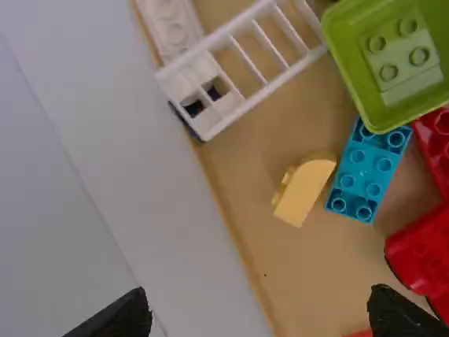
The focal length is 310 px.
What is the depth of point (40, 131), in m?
0.261
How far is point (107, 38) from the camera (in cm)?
22.7
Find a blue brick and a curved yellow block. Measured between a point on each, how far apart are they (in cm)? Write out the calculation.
Blue brick: pixel (371, 157), depth ≈ 18.7 cm
Curved yellow block: pixel (304, 180), depth ≈ 19.0 cm
Difference across the image ≈ 4.3 cm
Depth difference = 19.0 - 18.7 = 0.3 cm
Distance = √(difference across the image² + depth difference²) = √(4.3² + 0.3²) = 4.3 cm
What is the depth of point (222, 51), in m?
0.200
